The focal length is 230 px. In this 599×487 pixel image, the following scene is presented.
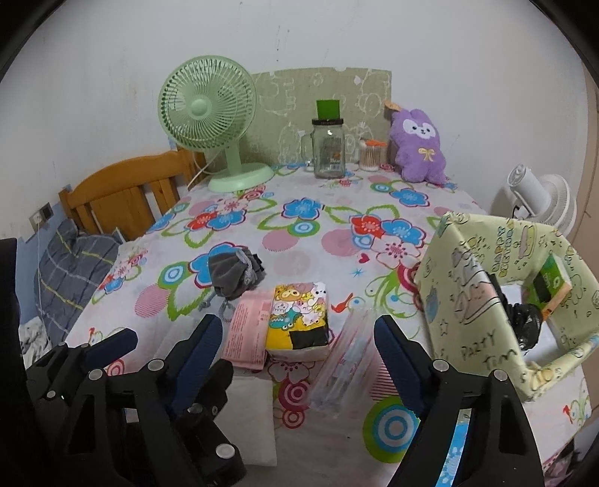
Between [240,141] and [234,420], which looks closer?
[234,420]

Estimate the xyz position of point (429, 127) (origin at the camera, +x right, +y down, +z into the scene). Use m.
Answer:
(0.332, -0.325, 0.444)

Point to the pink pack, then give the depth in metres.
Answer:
[249,326], 0.206 metres

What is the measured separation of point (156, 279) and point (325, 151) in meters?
0.41

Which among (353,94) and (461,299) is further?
(353,94)

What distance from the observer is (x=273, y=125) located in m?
0.56

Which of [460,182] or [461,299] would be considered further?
[460,182]

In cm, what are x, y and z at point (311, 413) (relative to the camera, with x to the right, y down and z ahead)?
(1.1, 11.9, 14.6)

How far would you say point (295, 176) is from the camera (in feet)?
1.78

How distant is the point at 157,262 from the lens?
1.033 ft

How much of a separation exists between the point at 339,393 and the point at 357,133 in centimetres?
61.7

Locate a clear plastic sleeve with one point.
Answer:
(343,367)

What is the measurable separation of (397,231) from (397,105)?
411mm

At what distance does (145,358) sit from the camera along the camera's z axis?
7.32 inches

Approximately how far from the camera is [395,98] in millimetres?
473

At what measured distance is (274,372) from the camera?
17.8 centimetres

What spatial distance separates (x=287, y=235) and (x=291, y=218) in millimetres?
52

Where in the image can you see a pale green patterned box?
(498, 300)

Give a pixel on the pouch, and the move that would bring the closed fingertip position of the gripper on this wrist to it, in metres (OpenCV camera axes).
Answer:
(232, 275), offset (-0.069, -0.017, 0.105)

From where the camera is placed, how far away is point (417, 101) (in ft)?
1.52

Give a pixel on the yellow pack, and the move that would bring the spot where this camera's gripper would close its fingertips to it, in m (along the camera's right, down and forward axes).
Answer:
[300,322], offset (0.001, 0.019, 0.060)

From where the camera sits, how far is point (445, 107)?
0.45 metres
